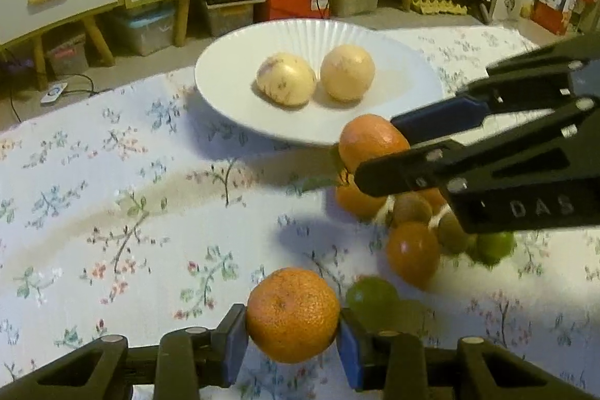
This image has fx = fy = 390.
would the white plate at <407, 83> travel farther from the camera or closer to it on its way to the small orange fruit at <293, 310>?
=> closer
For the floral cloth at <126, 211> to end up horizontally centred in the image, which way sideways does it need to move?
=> right
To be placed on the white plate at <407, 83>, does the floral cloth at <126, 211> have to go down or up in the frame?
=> up
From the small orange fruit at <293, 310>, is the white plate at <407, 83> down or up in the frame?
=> up
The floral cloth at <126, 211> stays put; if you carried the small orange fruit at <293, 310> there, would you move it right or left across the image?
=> left
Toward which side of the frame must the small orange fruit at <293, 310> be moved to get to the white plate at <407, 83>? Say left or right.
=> right
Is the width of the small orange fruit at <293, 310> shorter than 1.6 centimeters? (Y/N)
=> N
